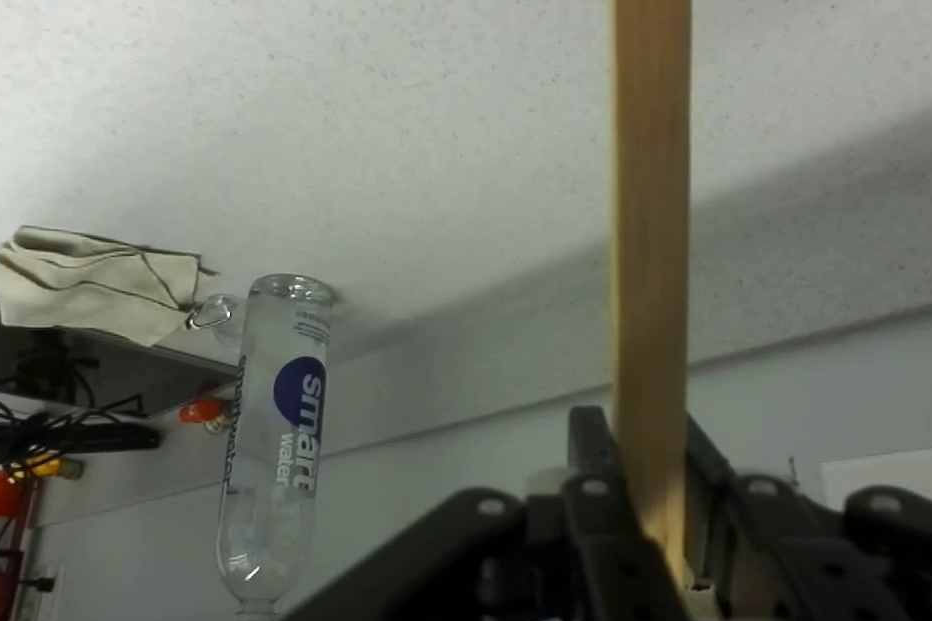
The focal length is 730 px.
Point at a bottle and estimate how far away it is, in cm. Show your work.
Location: (278, 406)
Edges: (227, 451), (318, 461)
Size in pixels = √((318 - 227)² + (461 - 451)²) = 92 px
Actual size ≈ 6.9 cm
Distance = focal length × actual size / size in pixels = 730 × 6.9 / 92 = 54.8 cm
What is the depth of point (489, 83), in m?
0.41
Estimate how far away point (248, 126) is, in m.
0.45
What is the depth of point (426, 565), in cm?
10.5
